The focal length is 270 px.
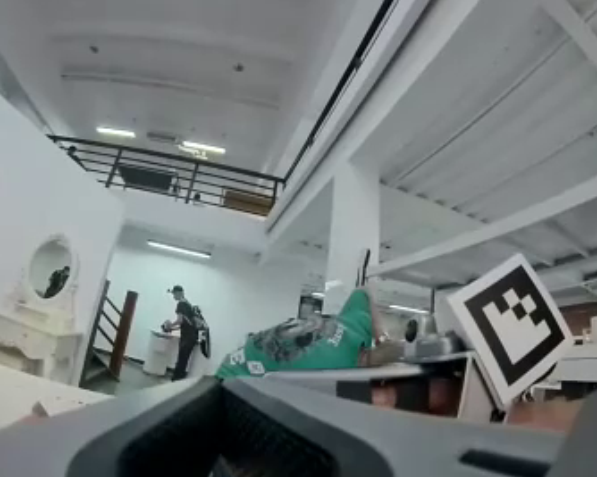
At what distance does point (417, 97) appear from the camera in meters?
1.363

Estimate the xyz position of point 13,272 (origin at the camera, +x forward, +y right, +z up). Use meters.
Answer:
(1.606, -2.608, -0.303)

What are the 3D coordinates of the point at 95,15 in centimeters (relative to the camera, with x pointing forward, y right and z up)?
(295.4, -308.7, 392.4)

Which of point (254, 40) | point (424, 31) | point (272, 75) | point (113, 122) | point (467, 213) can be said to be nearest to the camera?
point (424, 31)

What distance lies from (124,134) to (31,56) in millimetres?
2822

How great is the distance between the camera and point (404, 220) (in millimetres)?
3078

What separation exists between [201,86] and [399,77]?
4477mm

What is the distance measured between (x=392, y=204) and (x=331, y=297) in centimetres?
142.0

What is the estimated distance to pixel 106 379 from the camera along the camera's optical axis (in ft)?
8.787

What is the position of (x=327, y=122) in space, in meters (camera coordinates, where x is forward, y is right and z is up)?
(2.231, 0.273, 0.965)

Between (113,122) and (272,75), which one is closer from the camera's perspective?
(272,75)

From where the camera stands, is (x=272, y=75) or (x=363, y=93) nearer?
(x=363, y=93)

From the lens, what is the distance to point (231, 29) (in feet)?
11.668

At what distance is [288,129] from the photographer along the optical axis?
203.49 inches

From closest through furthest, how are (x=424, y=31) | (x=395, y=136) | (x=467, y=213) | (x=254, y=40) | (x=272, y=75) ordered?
(x=424, y=31), (x=395, y=136), (x=467, y=213), (x=254, y=40), (x=272, y=75)

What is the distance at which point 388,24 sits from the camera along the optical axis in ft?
4.482

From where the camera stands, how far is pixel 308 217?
298.9cm

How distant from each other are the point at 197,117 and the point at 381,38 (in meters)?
4.947

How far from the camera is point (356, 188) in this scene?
191.2cm

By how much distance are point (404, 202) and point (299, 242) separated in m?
1.597

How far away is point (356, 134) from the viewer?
187.7 centimetres

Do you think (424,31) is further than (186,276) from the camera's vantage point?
No

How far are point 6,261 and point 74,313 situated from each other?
36.16 inches
